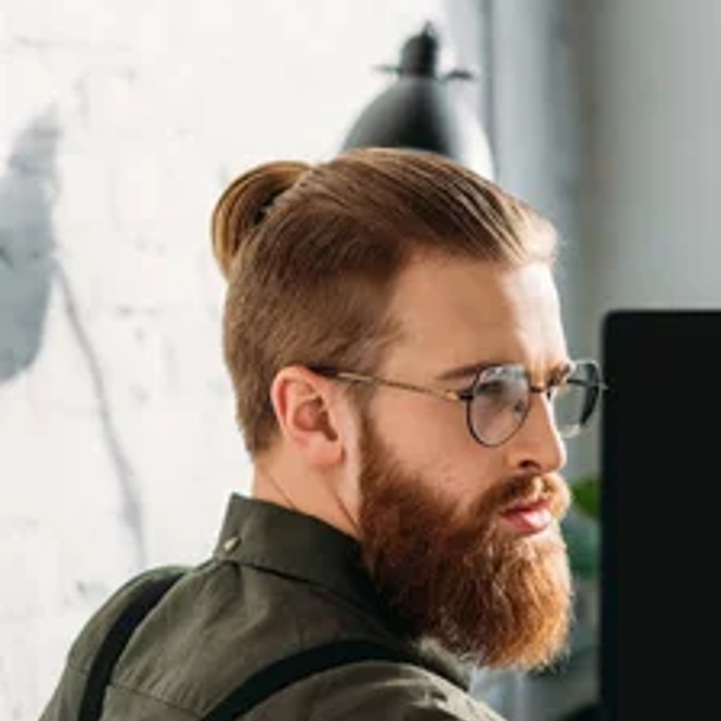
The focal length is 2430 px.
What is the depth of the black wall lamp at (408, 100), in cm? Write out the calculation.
Edge pixels: (425, 23), (490, 179)
Real span ≈ 14.2 cm
Span in pixels = √((490 − 425)² + (179 − 23)²) = 169 px
Distance = focal length × real span / span in pixels = 2430 × 14.2 / 169 = 204.2 cm
